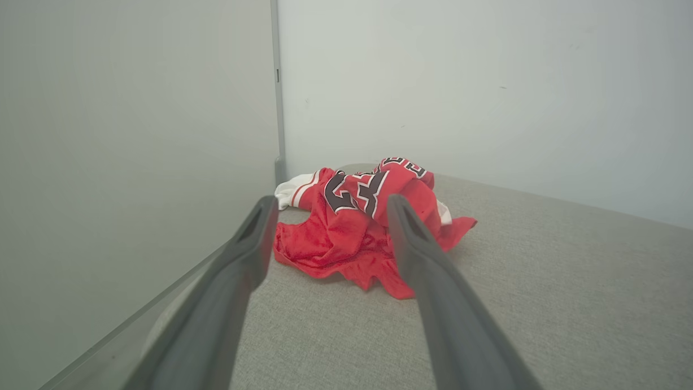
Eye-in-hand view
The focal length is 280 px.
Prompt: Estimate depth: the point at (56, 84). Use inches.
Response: 15.1 inches

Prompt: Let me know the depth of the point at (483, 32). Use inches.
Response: 22.7 inches

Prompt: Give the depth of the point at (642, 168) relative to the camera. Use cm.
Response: 54.2 centimetres

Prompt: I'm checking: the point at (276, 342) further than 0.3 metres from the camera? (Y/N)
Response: N

